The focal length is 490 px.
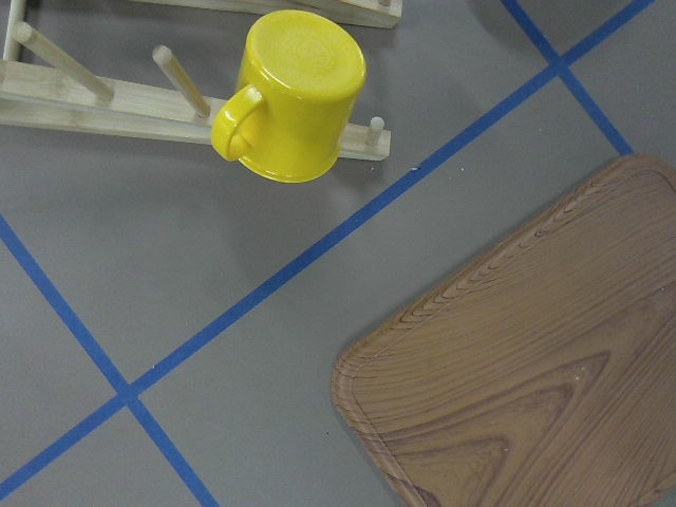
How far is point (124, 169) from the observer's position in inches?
14.03

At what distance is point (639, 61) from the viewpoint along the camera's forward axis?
0.373 metres

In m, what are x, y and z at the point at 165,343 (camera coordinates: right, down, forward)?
(-0.124, 0.064, 0.353)

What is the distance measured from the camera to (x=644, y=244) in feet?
1.162

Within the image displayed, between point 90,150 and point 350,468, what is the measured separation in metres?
0.297

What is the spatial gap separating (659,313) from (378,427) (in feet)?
0.716

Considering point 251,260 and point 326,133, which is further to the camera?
point 251,260

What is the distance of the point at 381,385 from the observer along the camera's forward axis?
13.56 inches

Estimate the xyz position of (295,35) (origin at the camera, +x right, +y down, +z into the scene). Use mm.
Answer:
(-23, -118, 263)

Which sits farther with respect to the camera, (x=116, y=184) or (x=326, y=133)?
(x=116, y=184)

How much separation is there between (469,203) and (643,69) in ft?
0.563

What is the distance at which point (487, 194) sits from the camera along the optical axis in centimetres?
36.5

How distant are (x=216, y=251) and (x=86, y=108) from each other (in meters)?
0.123

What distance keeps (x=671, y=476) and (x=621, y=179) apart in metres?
0.216

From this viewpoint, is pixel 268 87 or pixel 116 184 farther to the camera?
pixel 116 184

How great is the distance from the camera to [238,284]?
14.02 inches

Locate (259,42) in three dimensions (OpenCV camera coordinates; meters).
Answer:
(-0.041, -0.110, 0.254)

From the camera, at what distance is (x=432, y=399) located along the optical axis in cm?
34.4

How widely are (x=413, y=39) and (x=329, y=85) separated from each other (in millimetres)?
147

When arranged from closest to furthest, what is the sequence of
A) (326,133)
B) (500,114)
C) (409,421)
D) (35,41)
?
(35,41) < (326,133) < (409,421) < (500,114)

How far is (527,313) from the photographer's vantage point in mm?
349

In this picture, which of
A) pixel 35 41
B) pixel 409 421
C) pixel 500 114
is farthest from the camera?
pixel 500 114

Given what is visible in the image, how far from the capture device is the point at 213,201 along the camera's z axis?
358 mm
